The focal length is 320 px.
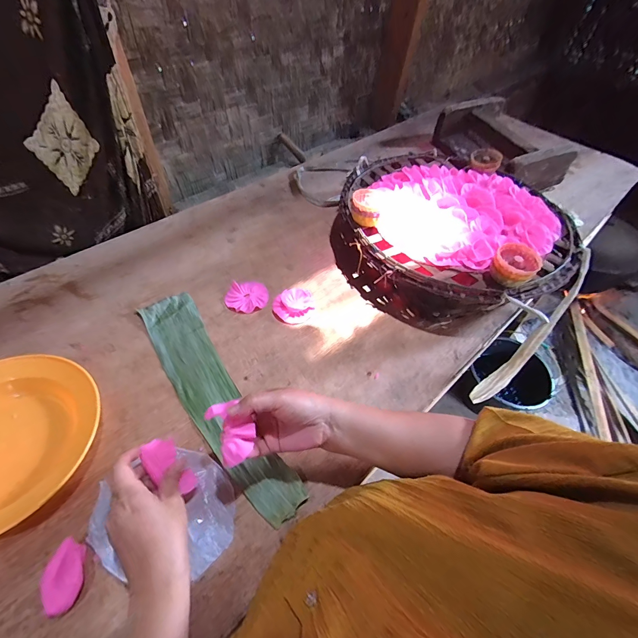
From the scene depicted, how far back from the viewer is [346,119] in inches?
43.10

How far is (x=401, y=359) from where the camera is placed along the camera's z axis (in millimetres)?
533

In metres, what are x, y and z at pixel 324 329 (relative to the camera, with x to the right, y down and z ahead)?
(0.009, 0.018, 0.558)

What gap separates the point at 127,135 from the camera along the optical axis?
57.6 cm

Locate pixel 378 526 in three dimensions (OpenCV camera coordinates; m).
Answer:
(0.048, 0.170, 0.265)

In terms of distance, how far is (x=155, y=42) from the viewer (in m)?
0.644

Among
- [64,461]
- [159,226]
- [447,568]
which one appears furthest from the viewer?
[159,226]

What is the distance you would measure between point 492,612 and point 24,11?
773mm

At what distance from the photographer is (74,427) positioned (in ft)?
1.384

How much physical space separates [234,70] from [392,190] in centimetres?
51.0

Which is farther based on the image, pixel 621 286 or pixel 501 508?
pixel 621 286

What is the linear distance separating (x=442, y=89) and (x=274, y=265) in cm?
118.3

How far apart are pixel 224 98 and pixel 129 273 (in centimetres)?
52.1

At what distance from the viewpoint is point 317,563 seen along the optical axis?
0.274m

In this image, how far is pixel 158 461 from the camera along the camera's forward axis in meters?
0.369

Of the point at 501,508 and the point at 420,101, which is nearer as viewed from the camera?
the point at 501,508

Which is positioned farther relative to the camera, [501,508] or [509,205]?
[509,205]

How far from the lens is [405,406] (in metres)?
0.479

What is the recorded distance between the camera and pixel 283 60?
0.830m

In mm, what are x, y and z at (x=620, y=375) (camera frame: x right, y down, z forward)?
(1418, 265, 1528)

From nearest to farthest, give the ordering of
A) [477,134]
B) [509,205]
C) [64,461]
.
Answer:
[64,461]
[509,205]
[477,134]

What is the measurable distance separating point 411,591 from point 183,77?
94.3cm

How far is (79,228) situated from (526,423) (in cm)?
77.7
